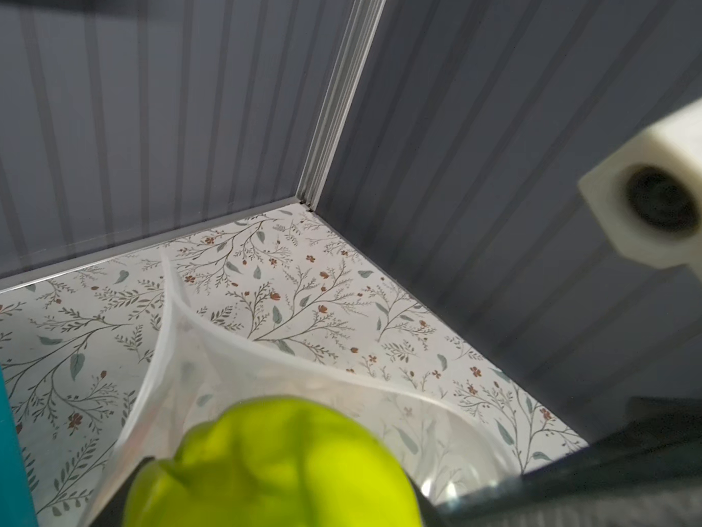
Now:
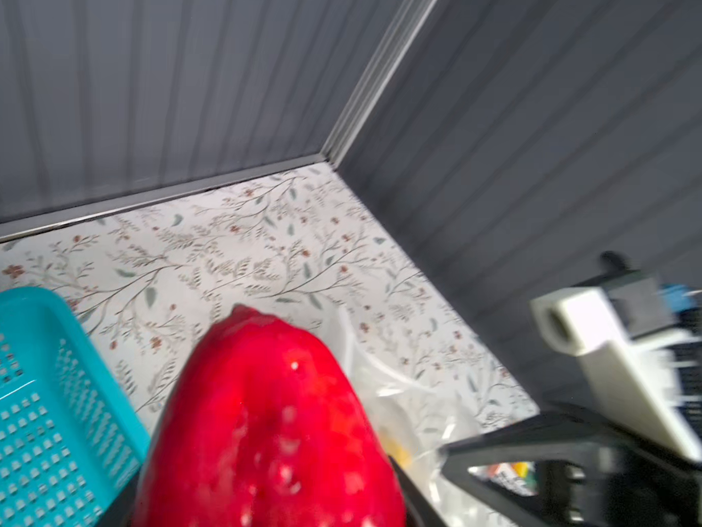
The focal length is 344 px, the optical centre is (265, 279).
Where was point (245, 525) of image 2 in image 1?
moved
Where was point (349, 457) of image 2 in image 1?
moved
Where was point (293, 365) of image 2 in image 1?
moved
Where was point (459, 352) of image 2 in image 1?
[481, 394]
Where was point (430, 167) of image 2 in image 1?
[408, 187]
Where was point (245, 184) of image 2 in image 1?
[206, 233]
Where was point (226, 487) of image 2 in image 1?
moved
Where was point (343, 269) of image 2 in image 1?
[322, 308]
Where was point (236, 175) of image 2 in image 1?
[199, 225]
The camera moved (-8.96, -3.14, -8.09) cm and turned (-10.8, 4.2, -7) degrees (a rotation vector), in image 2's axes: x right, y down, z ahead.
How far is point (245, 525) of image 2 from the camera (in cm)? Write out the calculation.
In image 1: it moved, so can't triangulate
Depth by eye: about 6.0 cm
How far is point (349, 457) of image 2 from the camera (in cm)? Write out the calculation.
In image 1: it moved, so can't triangulate
Depth by eye: about 6.6 cm
